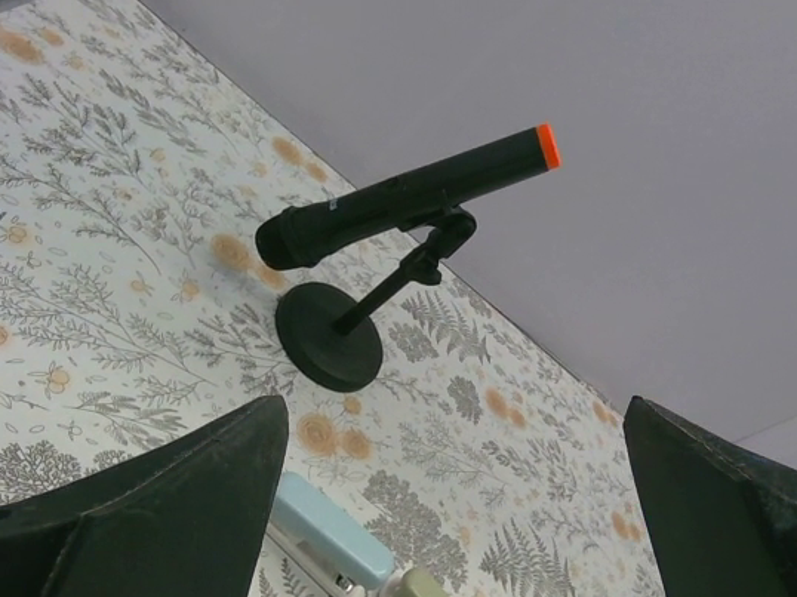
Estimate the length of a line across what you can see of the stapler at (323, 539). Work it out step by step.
Real size ≈ 5.3 cm
Edge pixels: (300, 566), (347, 512)
Size in pixels = √((347 - 300)² + (566 - 512)²) = 72 px
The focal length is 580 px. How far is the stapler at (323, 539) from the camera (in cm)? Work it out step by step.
Distance from the camera = focal length × real size / size in pixels = 580 × 5.3 / 72 = 42.7 cm
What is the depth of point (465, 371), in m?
0.708
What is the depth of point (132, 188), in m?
0.473
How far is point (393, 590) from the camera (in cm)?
46.1
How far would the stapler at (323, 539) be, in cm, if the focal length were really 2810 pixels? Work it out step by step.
Distance from the camera = focal length × real size / size in pixels = 2810 × 5.3 / 72 = 206.8 cm
